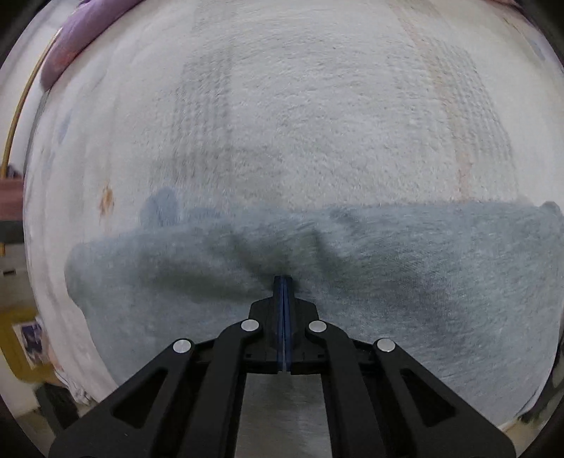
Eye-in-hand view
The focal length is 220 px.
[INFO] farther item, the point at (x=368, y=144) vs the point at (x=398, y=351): the point at (x=368, y=144)
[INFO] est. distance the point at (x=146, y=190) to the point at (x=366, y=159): 176 mm
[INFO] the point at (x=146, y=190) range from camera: 163 mm
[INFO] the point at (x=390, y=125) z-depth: 118 mm
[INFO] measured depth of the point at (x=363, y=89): 120 mm
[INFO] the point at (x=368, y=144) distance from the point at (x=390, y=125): 23 mm
